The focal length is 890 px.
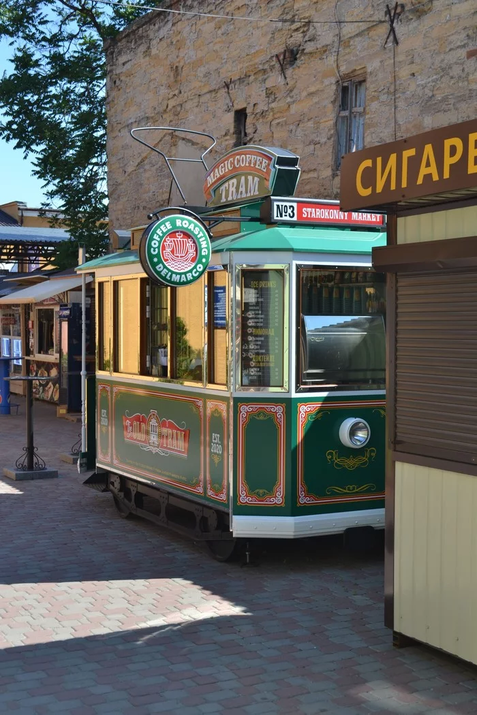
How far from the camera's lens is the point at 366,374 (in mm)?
7297

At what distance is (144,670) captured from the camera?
16.3 ft

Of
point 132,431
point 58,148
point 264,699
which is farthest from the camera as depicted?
point 58,148

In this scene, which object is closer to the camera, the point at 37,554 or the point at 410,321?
the point at 410,321

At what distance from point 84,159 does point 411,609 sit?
58.7 feet

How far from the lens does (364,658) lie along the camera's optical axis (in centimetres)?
512

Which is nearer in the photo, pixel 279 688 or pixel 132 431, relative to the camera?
pixel 279 688

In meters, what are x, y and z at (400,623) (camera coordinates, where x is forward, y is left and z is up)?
(5.18, -0.94, -1.54)

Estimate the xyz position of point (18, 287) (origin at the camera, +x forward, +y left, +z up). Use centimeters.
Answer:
(2362, 583, 186)

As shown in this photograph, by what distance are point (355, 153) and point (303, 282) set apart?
1.91 metres

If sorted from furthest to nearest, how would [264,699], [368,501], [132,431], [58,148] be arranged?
[58,148] → [132,431] → [368,501] → [264,699]

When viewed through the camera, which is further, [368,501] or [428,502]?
[368,501]

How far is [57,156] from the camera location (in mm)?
21391

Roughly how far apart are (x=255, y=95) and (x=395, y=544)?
9.67 meters

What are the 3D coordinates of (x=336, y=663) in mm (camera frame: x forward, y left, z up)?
(5047, -556, -1730)

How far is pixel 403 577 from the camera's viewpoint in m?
5.19

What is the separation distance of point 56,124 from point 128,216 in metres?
5.04

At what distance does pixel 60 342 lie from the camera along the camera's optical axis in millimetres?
18391

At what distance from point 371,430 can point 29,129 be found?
16574 millimetres

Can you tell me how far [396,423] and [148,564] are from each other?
2833mm

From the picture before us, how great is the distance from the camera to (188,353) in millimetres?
7691

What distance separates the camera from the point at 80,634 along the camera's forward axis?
5.55m

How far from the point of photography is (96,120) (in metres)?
21.4
